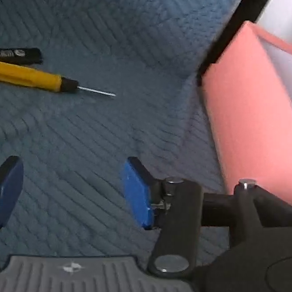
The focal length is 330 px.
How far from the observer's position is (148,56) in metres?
0.47

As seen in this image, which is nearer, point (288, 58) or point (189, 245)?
point (189, 245)

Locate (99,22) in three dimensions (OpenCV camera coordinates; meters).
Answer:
(-0.058, -0.162, 0.415)

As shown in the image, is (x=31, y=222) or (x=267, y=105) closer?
(x=31, y=222)

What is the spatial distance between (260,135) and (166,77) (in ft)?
0.57

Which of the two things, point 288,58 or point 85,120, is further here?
point 288,58

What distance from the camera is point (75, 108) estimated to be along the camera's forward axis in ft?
1.19

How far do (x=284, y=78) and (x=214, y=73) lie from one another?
144 mm

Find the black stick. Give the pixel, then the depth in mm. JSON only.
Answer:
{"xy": [7, 55], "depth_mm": 352}

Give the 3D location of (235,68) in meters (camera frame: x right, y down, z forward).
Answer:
(0.129, -0.104, 0.454)

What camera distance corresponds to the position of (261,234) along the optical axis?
0.08 meters

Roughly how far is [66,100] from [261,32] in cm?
30.5

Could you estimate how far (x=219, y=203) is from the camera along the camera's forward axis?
3.92 inches

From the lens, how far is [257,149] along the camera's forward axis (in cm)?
37.7

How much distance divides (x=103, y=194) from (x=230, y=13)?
11.82 inches

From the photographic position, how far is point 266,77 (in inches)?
15.13

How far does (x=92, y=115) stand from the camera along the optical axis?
0.37 metres

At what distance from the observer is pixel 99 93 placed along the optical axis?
396 millimetres

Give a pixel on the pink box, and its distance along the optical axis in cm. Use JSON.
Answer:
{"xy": [266, 128], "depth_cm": 37.1}
